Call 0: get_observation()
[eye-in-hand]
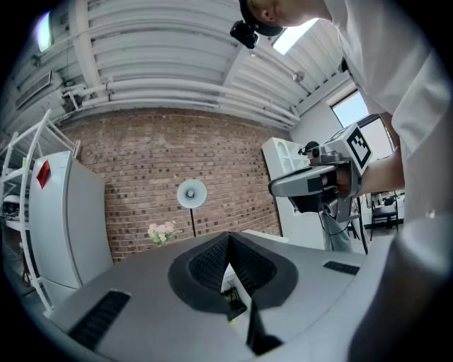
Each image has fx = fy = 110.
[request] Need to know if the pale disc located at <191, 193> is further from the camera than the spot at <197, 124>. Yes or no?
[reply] No.
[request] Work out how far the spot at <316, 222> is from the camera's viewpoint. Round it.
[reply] 3 ft.
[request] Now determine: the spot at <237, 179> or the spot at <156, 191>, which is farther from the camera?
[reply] The spot at <237, 179>.
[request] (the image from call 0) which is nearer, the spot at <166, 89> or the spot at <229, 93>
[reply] The spot at <166, 89>.
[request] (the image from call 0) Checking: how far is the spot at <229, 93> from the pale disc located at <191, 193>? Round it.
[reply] 6 ft.
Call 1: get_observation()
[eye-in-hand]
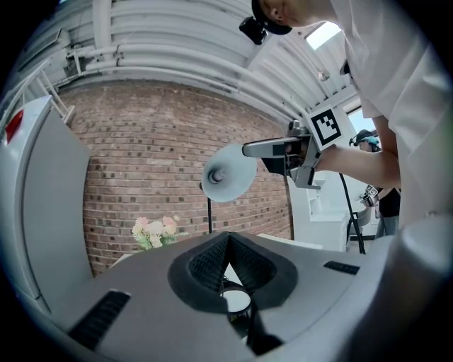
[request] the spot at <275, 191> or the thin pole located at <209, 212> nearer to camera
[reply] The thin pole located at <209, 212>.
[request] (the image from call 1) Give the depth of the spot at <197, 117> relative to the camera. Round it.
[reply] 4 ft.
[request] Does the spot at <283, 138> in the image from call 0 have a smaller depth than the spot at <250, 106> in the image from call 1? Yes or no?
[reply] No.
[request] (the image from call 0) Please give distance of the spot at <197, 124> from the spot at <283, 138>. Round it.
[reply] 7 ft.
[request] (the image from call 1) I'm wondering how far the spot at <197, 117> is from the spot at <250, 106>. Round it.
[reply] 4 ft.
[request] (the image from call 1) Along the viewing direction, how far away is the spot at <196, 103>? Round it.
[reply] 4 ft.
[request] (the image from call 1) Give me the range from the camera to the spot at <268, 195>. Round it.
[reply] 4 ft.
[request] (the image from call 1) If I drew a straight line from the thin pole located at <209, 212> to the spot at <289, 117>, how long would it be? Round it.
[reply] 8 ft.
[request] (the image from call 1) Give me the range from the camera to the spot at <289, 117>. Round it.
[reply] 6 ft.
